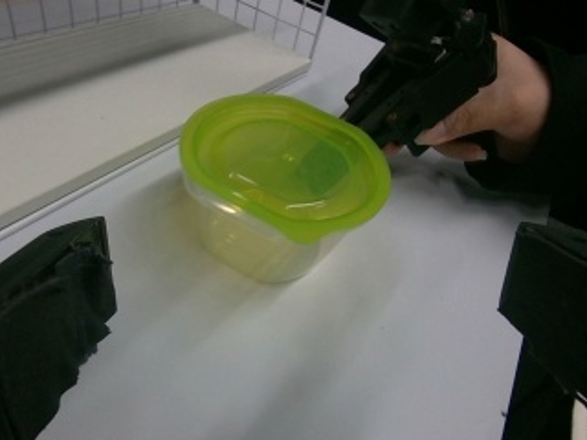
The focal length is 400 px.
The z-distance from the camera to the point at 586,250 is 7.7 cm.
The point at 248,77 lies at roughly 34.4 cm from the camera.
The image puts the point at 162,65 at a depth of 32.0 cm.
